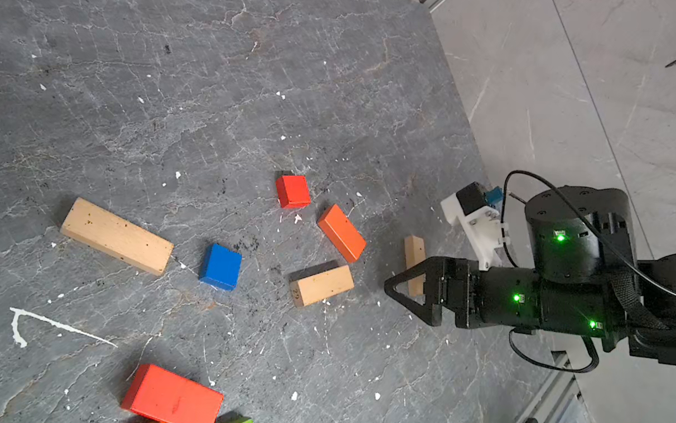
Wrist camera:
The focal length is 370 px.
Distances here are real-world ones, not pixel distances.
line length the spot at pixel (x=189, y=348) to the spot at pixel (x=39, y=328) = 10.4 cm
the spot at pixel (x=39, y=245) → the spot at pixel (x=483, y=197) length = 41.4 cm
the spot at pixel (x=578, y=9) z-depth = 70.1 cm
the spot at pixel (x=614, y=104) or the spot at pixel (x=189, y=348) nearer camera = the spot at pixel (x=189, y=348)
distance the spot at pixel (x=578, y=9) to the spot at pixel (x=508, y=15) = 11.2 cm
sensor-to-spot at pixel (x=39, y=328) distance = 22.6 cm
